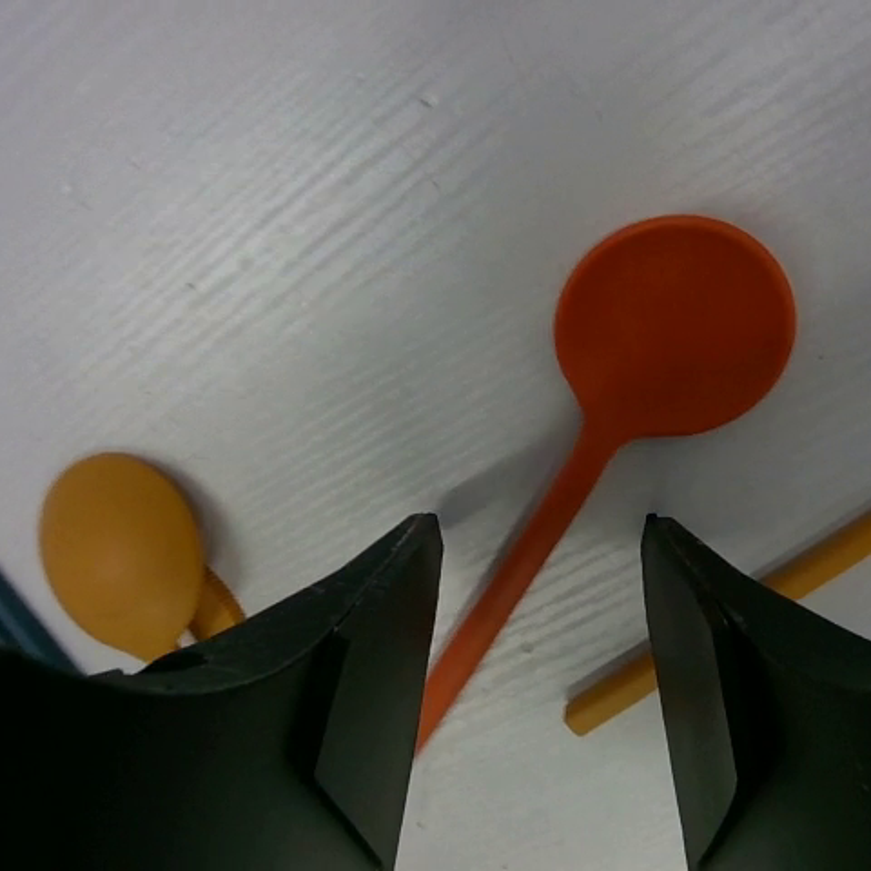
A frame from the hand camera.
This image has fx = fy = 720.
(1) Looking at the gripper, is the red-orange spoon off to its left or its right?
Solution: right
